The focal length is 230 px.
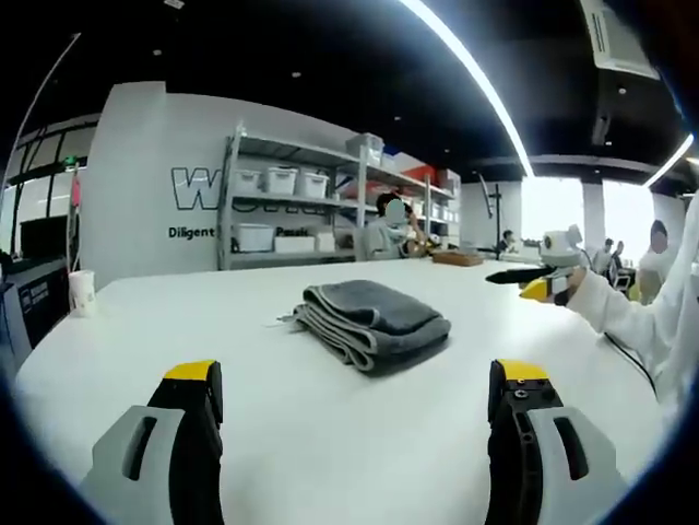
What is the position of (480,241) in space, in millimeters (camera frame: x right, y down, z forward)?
(3357, -567, 5513)

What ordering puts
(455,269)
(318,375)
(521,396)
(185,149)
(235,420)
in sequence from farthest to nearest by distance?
(185,149) > (455,269) > (318,375) > (235,420) > (521,396)

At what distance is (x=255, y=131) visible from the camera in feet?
7.549

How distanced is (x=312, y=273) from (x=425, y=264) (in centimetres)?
72.6

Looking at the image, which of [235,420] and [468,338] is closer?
[235,420]

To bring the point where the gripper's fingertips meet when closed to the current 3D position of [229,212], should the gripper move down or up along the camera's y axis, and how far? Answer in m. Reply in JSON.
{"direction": "up", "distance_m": 0.467}

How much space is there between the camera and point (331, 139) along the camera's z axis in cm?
305.8

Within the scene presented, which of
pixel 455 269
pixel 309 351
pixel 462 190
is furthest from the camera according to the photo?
pixel 462 190

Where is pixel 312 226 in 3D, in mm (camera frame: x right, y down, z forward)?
(-536, -464, 2978)

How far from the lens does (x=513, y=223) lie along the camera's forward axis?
511.4 cm

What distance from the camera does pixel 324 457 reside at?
11.7cm

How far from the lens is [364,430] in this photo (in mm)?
147

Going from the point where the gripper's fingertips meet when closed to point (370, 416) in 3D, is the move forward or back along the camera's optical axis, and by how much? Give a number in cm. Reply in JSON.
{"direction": "forward", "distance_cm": 4.1}

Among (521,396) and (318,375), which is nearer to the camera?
(521,396)

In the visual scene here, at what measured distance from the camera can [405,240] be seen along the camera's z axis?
1.791 metres

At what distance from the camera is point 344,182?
3.264 metres

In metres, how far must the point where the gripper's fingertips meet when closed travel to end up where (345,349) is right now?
0.140

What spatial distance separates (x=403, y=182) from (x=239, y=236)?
2.653 metres

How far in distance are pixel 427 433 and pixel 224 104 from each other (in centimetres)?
315.5

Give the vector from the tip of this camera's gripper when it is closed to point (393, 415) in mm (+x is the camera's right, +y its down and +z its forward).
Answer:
(37, 80, 41)

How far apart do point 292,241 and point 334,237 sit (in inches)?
28.88

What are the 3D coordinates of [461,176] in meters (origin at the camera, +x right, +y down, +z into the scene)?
(2.907, -2.318, 5.489)

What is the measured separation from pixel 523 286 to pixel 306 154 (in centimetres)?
258.4

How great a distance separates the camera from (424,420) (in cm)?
15.5

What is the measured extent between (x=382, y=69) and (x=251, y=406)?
2.878 metres

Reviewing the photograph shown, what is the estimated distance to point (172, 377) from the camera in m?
0.077
